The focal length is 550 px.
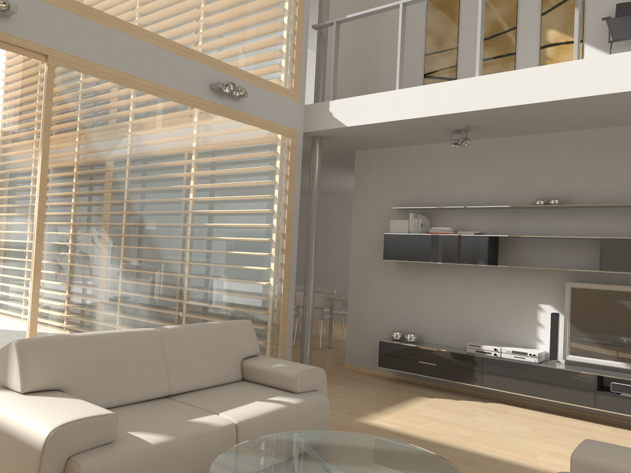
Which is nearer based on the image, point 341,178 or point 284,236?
point 284,236

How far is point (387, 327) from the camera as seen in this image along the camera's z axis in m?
6.42

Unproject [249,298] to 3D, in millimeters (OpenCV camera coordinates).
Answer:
(-647, 605, 5341)

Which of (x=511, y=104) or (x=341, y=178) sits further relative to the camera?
(x=341, y=178)

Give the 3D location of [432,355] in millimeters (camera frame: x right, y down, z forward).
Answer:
(1224, 1243, 5728)

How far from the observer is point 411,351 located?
5.88m

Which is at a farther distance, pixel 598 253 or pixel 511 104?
pixel 598 253

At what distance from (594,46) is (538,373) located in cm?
315

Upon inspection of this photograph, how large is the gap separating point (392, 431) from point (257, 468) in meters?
2.08

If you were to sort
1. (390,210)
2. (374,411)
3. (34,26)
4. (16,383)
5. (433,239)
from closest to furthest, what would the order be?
(16,383), (34,26), (374,411), (433,239), (390,210)

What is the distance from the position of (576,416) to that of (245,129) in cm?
411

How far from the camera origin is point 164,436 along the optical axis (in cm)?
275

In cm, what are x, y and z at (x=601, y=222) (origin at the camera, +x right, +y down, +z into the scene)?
(267, -13, 509)

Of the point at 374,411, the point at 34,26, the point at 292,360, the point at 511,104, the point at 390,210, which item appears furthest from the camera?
the point at 292,360

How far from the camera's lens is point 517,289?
18.1 ft

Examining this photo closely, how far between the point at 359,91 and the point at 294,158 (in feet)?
5.33

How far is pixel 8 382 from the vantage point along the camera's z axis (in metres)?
2.89

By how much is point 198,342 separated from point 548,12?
15.3ft

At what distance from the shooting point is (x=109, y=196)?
4135 mm

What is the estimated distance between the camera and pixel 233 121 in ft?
16.8

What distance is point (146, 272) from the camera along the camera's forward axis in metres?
4.41

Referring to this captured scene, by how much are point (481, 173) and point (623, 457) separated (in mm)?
3876

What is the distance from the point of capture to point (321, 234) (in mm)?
11874
